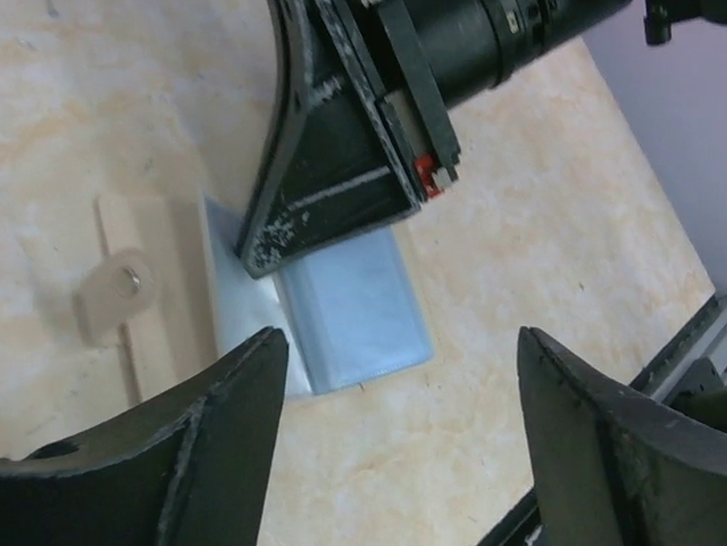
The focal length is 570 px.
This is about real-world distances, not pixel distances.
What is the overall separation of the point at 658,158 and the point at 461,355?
0.526 metres

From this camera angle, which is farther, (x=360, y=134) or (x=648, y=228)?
(x=648, y=228)

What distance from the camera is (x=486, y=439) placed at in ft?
1.055

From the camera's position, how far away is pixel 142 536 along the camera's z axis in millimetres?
71

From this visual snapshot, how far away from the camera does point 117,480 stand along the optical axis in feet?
0.212

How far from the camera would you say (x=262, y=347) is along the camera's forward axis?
5.02 inches

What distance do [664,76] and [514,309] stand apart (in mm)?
480

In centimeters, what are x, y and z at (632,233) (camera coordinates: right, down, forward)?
(26.5, -3.8, 54.5)

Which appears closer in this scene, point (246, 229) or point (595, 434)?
point (595, 434)

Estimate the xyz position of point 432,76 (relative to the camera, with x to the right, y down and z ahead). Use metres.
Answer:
(0.026, -0.073, 0.209)

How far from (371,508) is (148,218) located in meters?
0.162

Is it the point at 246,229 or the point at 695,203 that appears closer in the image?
the point at 246,229

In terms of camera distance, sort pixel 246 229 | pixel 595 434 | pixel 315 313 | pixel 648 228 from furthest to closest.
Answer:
1. pixel 648 228
2. pixel 315 313
3. pixel 246 229
4. pixel 595 434

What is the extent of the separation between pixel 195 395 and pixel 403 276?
214mm

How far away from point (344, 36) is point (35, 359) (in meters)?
0.156

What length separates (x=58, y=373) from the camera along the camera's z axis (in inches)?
8.16

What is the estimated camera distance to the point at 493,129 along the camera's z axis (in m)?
0.456

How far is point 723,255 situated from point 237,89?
2.106ft

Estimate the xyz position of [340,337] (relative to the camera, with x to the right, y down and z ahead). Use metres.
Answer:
(-0.010, 0.030, 0.270)

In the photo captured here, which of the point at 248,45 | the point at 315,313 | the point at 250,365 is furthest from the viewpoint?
the point at 248,45

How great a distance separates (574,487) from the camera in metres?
0.101

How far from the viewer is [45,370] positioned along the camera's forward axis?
0.674 feet

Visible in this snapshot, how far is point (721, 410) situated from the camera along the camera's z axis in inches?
16.26
